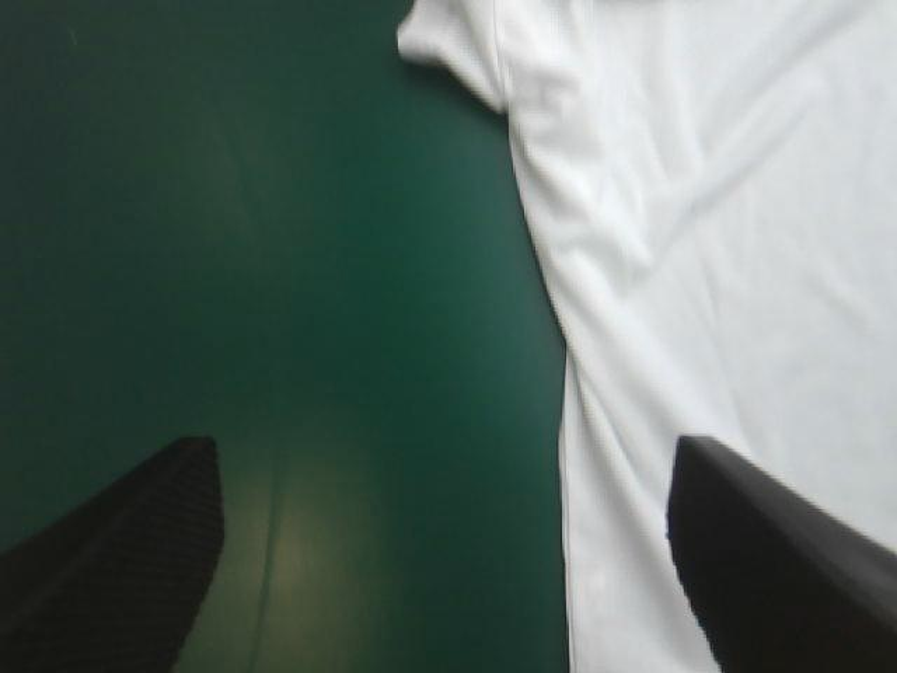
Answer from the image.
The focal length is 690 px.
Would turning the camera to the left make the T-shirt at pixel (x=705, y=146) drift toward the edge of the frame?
Yes
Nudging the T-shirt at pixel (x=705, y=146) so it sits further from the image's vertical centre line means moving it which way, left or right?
Right
